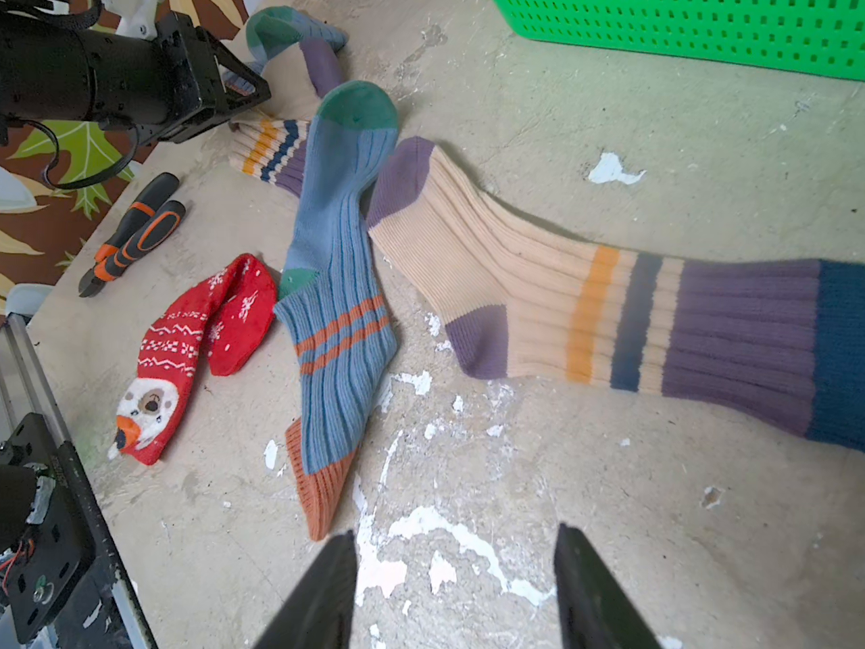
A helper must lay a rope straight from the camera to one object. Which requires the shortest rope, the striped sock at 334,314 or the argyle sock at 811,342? the argyle sock
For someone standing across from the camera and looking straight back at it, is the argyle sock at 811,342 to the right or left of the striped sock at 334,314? left
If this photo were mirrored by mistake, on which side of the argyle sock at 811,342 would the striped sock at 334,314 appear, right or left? right
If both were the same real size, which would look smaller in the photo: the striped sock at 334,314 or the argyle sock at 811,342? the striped sock
